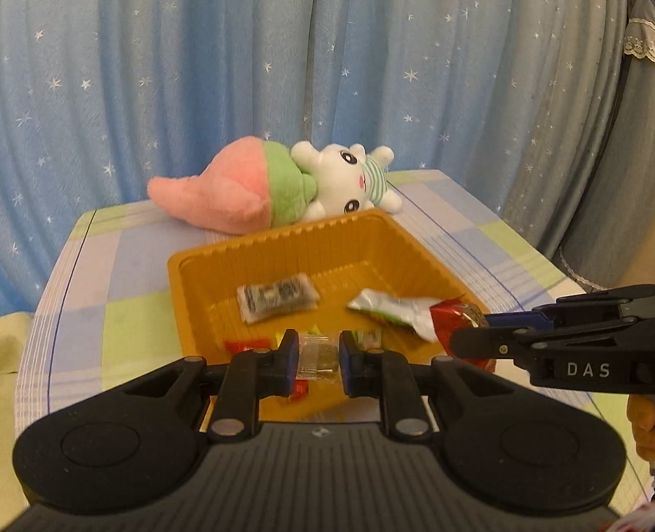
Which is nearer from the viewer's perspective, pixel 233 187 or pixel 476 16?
pixel 233 187

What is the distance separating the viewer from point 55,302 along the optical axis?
30.9cm

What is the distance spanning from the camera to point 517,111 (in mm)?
698

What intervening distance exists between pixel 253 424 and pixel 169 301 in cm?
33.2

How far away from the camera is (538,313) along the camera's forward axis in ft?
0.56

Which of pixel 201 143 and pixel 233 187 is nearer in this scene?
pixel 233 187

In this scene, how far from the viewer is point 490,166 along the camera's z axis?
2.756 feet

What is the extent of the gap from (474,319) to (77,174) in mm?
689

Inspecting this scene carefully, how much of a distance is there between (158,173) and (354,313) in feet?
1.56

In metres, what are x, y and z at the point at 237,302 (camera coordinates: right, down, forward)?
(-0.104, 0.042, 0.352)

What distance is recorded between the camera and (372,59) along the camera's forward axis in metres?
0.57

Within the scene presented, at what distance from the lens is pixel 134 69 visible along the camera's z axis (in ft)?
1.30

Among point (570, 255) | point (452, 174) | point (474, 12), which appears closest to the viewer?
point (474, 12)

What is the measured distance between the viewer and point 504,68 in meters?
0.65

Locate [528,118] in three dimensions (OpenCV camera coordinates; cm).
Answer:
(58.5, -42.2, 70.0)

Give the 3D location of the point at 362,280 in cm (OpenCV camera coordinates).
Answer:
(4.5, 1.9, 39.8)

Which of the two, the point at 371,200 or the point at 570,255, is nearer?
the point at 371,200

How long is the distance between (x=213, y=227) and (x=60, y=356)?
27.8cm

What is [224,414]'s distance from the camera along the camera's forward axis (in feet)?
0.21

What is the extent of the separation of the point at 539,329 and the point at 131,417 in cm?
20.7

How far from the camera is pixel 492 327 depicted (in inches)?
6.22

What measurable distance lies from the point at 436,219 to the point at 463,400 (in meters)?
0.50

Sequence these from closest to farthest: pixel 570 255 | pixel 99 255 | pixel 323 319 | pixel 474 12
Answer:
pixel 323 319, pixel 99 255, pixel 474 12, pixel 570 255
